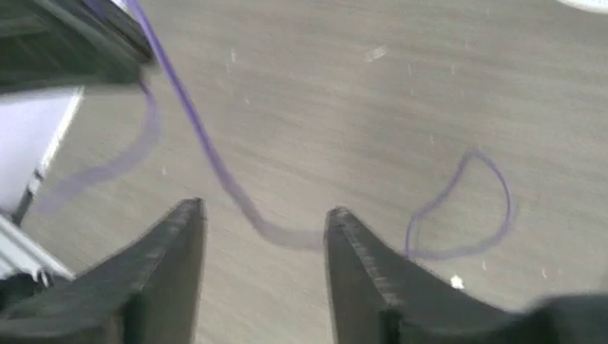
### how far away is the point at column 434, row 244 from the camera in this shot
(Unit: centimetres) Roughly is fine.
About 47 centimetres from the camera.

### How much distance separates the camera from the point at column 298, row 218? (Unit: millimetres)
I'd say 538 millimetres.

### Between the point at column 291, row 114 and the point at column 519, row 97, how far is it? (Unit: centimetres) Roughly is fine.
The distance is about 23 centimetres.

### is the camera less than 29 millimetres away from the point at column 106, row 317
no

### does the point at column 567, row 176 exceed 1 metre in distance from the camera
no

